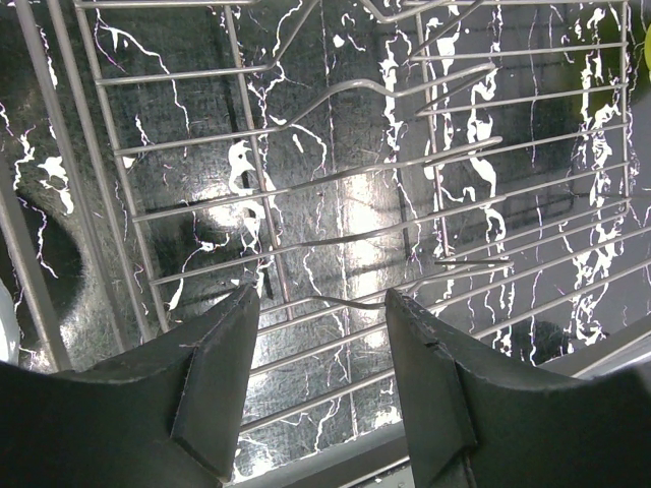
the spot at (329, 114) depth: 234 mm
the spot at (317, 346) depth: 251 mm
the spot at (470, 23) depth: 267 mm
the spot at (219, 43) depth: 204 mm
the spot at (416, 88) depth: 255 mm
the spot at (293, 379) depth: 246 mm
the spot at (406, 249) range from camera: 269 mm
